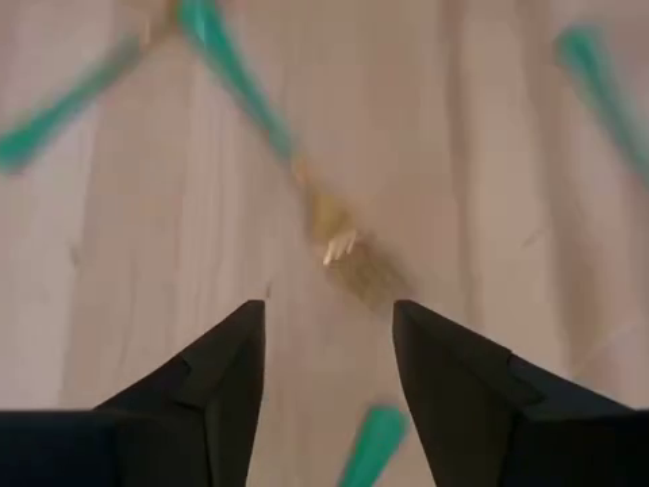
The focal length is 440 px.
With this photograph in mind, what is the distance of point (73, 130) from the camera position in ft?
0.698

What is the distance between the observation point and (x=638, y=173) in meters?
0.256

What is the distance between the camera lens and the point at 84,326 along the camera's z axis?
192 millimetres

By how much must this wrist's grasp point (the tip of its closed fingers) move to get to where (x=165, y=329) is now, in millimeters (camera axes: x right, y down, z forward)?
(-76, 19, 87)

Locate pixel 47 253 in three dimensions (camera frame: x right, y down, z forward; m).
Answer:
(-0.130, 0.005, 0.197)

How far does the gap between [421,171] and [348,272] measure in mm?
69

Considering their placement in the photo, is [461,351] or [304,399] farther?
[304,399]

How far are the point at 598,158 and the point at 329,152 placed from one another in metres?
0.152

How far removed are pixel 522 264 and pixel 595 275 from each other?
0.040 metres

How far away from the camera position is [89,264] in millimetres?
199

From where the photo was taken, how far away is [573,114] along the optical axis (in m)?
0.259

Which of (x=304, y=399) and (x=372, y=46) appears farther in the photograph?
(x=372, y=46)

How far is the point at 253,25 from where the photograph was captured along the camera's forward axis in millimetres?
243

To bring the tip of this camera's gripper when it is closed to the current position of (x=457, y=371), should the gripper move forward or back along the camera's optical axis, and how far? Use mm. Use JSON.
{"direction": "back", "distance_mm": 35}

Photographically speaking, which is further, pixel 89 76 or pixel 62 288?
pixel 89 76

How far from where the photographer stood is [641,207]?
25.1 centimetres

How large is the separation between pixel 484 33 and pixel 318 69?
0.103 m

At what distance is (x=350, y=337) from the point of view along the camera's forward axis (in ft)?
0.687

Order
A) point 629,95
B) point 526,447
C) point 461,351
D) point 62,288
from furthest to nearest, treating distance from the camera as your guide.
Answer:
1. point 629,95
2. point 62,288
3. point 461,351
4. point 526,447

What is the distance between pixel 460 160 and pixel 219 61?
140 millimetres

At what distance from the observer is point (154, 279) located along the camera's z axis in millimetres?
202

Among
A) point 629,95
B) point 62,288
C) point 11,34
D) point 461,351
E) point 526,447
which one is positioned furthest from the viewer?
point 629,95

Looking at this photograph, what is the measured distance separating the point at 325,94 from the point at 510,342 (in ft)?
0.523

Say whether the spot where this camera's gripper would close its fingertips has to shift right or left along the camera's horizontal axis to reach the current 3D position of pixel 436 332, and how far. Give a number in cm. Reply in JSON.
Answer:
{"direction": "right", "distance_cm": 2.0}

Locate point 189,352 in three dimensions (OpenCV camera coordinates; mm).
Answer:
(-23, 19, 74)

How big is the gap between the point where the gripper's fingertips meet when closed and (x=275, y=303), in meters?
0.102

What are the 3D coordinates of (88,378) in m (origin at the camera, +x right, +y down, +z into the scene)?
(-0.105, 0.060, 0.187)
